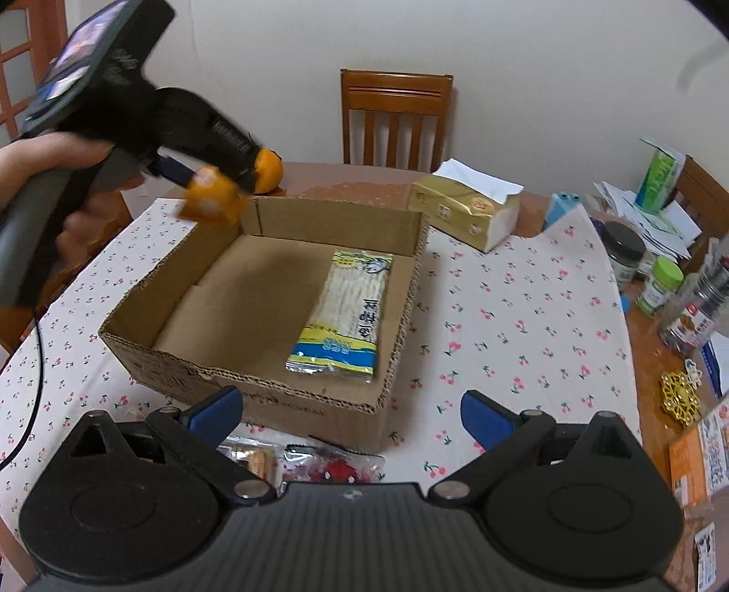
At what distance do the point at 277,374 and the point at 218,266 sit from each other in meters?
0.183

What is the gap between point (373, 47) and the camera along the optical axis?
90.0cm

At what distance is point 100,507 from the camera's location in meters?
0.040

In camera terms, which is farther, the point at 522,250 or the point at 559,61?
the point at 559,61

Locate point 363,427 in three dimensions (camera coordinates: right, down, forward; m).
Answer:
(0.007, 0.074, 0.208)

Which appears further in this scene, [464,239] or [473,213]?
[464,239]

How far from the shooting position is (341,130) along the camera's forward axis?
116.7 cm

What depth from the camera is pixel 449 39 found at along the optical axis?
0.815 m

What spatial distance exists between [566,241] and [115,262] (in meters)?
0.662

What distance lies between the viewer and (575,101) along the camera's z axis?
0.814m

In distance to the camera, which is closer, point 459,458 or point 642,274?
point 459,458

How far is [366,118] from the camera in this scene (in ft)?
3.459

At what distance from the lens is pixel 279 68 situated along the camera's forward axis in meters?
1.019

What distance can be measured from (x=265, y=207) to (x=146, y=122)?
10.23 inches

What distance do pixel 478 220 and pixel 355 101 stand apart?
88.0 cm

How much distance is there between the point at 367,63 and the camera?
952mm

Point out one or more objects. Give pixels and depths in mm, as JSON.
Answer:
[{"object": "noodle pack", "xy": [346, 309], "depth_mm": 311}]

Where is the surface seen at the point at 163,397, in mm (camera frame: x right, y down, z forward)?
(-181, 81, 282)
